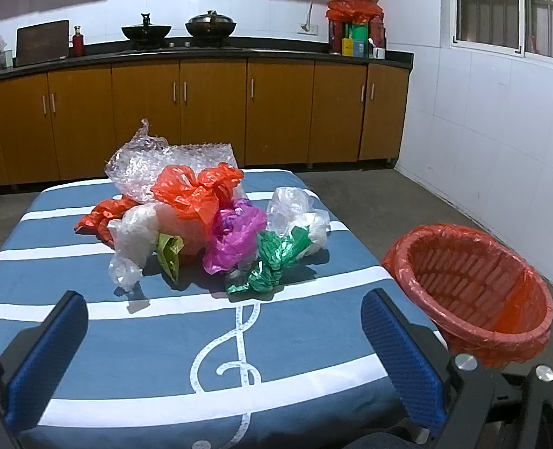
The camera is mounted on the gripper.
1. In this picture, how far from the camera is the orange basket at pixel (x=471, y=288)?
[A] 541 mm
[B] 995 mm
A
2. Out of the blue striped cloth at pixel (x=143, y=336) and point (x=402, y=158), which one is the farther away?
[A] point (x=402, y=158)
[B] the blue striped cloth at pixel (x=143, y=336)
A
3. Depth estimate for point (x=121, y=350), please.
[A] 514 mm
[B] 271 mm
B
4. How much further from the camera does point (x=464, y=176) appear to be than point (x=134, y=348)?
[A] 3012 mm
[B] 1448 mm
B
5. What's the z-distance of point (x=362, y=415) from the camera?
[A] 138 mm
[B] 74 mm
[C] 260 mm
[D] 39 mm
C
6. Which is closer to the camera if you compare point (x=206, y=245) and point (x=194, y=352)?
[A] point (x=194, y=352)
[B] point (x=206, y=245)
A
